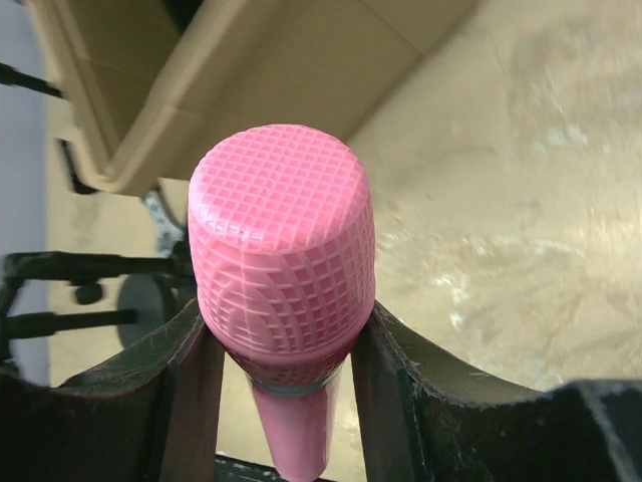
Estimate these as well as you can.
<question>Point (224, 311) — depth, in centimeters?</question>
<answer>9.1cm.</answer>
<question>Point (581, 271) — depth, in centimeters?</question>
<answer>25.5cm.</answer>
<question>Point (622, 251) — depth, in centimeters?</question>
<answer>24.5cm.</answer>
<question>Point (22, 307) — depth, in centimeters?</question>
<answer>70.3cm.</answer>
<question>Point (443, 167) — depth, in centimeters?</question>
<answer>30.5cm.</answer>
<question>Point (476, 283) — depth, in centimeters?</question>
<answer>28.9cm.</answer>
